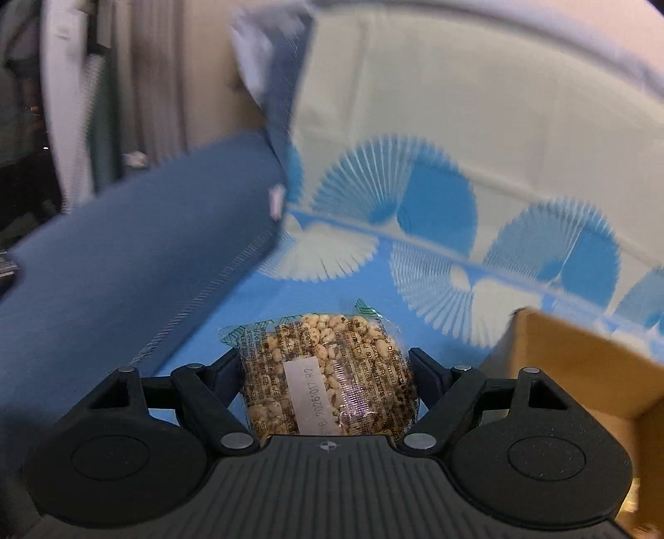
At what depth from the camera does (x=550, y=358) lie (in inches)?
10.19

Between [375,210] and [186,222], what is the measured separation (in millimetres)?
298

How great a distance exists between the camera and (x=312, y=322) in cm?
12.9

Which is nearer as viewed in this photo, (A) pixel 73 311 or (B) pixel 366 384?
(B) pixel 366 384

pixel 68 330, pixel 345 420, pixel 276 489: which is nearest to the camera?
pixel 276 489

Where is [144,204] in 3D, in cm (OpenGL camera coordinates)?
(-20.9, 8.3, -30.3)

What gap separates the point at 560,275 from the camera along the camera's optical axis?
41.5cm

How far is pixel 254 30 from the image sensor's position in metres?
0.47

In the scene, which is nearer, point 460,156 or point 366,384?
point 366,384

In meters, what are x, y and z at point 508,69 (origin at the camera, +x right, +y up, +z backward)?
(0.272, 0.312, -0.329)

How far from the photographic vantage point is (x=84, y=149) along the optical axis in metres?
0.46

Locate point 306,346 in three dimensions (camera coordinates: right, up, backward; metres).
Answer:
(-0.008, -0.027, -0.121)

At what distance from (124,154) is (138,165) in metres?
0.08

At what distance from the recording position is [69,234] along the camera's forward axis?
23.6 centimetres

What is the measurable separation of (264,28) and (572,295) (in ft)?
2.51

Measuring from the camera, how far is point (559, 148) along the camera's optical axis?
34.4 cm

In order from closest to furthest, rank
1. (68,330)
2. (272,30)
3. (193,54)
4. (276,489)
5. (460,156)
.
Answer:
(276,489) < (68,330) < (460,156) < (272,30) < (193,54)

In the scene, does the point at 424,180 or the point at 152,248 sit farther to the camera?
the point at 424,180

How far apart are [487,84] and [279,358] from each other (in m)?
0.47

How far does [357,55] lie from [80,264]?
476 mm

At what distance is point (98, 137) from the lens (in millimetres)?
521

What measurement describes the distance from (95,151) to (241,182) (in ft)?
1.54

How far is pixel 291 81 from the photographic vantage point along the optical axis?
0.45 m
